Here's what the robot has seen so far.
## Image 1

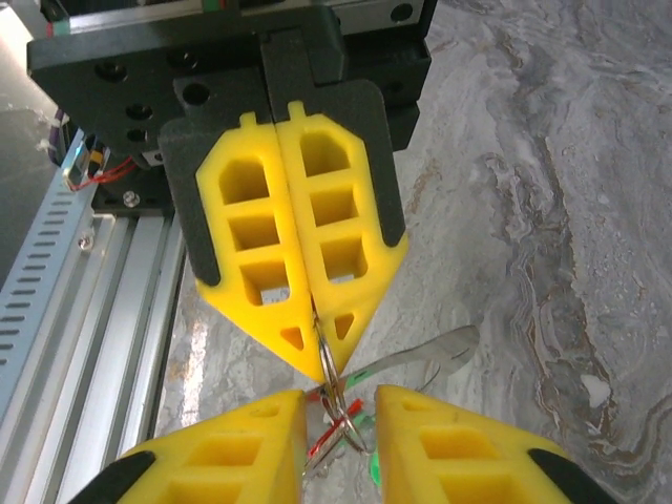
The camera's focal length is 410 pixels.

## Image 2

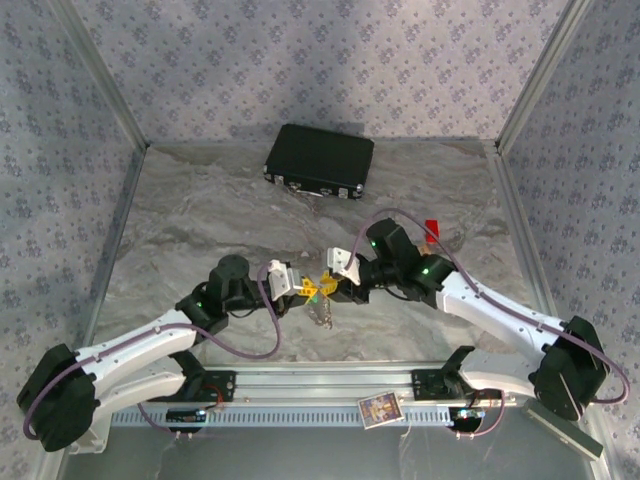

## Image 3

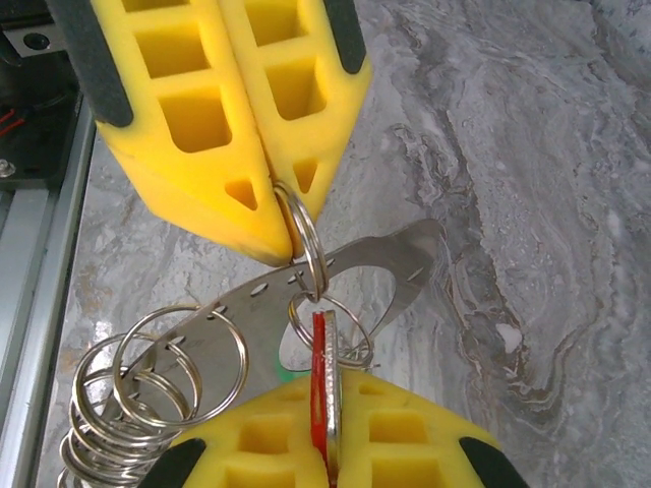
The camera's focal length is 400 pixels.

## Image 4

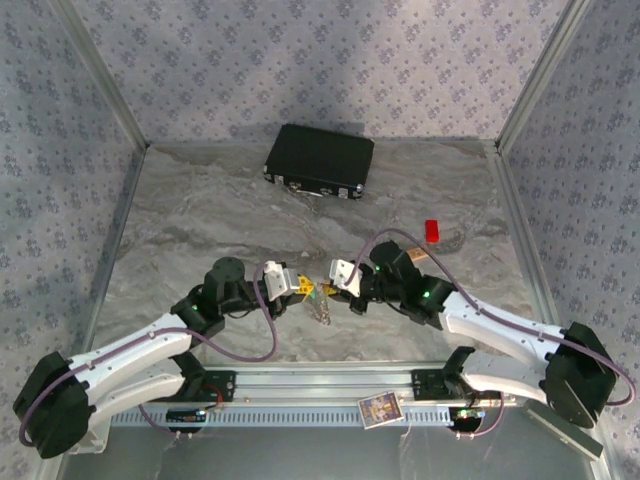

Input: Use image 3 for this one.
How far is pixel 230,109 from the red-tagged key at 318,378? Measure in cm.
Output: 4.9
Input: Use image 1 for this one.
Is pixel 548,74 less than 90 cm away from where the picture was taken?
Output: yes
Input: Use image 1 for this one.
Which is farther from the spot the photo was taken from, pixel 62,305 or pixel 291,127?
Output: pixel 62,305
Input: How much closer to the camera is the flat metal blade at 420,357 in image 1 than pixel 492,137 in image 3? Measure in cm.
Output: 12.2
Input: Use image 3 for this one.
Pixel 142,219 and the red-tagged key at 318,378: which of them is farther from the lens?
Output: pixel 142,219
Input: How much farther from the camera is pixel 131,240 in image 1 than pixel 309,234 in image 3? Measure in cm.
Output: 26.3
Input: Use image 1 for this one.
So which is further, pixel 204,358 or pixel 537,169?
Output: pixel 537,169
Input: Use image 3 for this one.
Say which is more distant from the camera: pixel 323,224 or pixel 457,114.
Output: pixel 457,114
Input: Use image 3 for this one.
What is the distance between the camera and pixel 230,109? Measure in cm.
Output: 7.0
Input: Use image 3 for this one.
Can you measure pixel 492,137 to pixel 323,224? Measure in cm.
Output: 21.9
